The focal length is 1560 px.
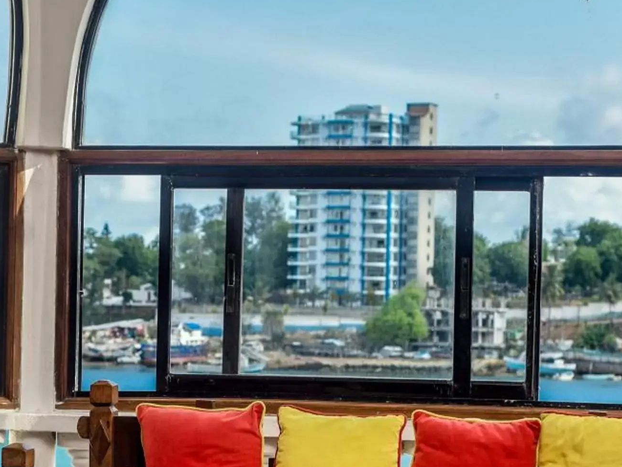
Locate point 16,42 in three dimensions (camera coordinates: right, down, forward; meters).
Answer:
(-1.12, -0.73, 5.96)

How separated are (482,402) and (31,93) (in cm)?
206

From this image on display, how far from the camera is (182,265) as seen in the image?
238 inches

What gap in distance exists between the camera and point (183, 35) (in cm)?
607

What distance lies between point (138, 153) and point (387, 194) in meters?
0.96

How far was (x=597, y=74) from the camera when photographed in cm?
582

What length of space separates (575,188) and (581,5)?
67 centimetres

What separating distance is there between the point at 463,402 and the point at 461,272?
48 centimetres

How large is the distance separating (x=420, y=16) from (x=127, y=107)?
1.17 meters

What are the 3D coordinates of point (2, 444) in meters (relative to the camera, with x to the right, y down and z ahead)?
(-1.17, 0.80, 5.86)

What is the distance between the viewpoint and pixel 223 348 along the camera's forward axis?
6005mm

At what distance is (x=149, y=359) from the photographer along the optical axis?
19.7 ft

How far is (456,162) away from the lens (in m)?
5.84

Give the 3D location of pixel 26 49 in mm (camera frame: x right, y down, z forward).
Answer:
(-1085, -701, 5952)

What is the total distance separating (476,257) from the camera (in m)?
5.86

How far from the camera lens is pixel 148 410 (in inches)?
214

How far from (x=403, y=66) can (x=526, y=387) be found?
129 centimetres

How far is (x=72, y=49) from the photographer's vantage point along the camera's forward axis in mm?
5940
